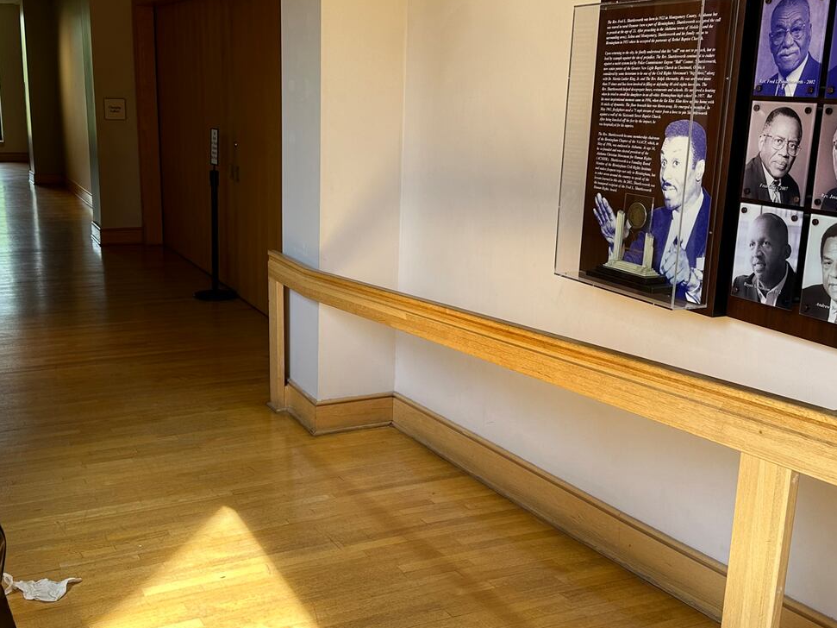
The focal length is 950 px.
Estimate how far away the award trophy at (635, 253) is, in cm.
312.3
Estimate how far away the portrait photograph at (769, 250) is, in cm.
275.6
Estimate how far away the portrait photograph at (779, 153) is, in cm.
269.7
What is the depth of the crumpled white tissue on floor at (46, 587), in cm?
322.1
